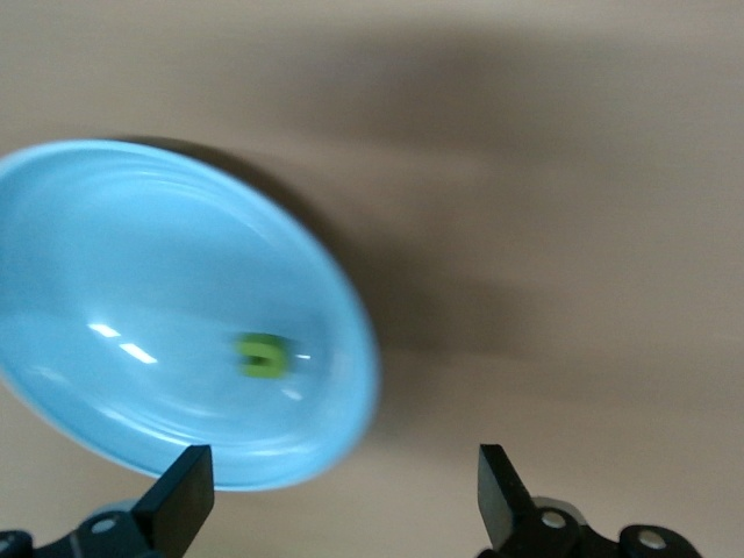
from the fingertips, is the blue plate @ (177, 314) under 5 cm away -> no
